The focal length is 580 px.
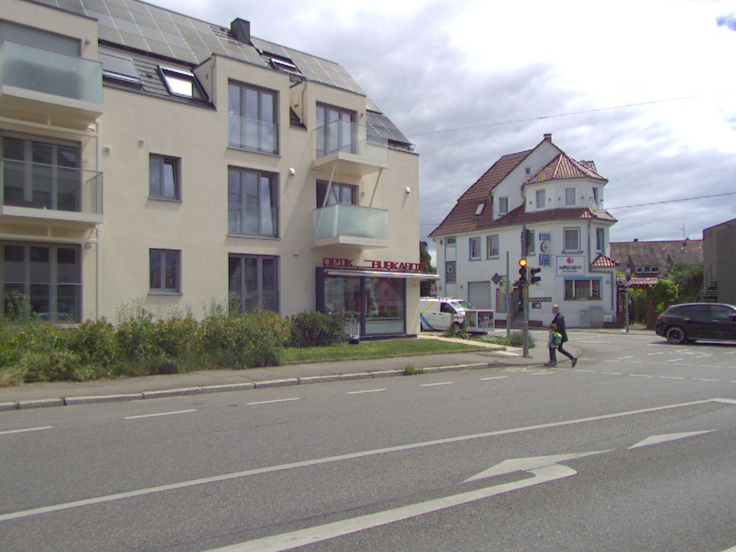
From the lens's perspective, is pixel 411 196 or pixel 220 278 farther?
pixel 411 196

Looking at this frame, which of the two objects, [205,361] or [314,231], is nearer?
[205,361]

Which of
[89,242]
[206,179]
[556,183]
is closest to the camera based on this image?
[89,242]

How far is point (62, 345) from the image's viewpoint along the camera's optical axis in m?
10.9

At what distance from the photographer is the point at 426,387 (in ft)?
36.3

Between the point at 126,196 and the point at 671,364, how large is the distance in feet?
52.1

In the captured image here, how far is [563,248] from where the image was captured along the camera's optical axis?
42.4 metres

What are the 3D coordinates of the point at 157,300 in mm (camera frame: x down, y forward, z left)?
(686, 16742, 6302)

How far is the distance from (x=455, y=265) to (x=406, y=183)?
25.4 metres

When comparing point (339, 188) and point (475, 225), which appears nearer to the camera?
point (339, 188)

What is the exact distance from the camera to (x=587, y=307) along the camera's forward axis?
41634 millimetres

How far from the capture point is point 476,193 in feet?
161

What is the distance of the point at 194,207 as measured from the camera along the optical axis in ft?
58.0

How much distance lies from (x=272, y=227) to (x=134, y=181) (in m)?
5.06

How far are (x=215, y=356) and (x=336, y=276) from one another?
9.85m

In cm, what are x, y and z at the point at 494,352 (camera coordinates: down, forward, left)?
(231, 1841, -388)

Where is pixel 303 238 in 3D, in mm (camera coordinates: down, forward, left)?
(-1288, 20503, 2339)

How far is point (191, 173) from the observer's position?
1763cm

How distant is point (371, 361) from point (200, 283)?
657cm

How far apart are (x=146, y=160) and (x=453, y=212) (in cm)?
3555

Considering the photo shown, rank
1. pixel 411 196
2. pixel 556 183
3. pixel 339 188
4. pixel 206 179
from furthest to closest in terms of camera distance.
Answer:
1. pixel 556 183
2. pixel 411 196
3. pixel 339 188
4. pixel 206 179

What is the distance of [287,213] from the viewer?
20.0m

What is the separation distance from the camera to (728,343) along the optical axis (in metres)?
23.3
